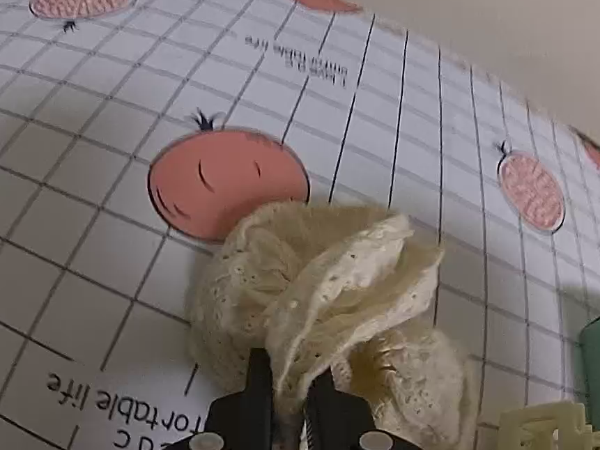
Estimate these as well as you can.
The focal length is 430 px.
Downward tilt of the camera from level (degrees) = 53°
